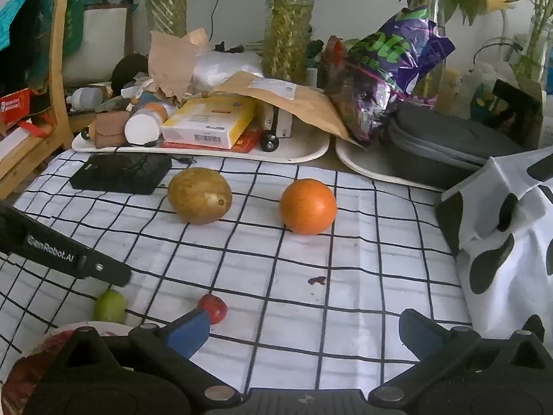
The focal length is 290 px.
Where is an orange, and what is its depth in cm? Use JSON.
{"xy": [307, 206], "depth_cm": 24.6}
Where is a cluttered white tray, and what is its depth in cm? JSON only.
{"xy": [307, 143], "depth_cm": 38.0}
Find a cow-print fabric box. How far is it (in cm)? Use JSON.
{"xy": [531, 228], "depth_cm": 20.2}
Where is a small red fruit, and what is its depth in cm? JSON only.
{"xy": [219, 314], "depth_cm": 19.9}
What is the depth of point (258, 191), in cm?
31.3
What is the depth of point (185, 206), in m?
0.242
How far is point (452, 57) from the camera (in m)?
0.723
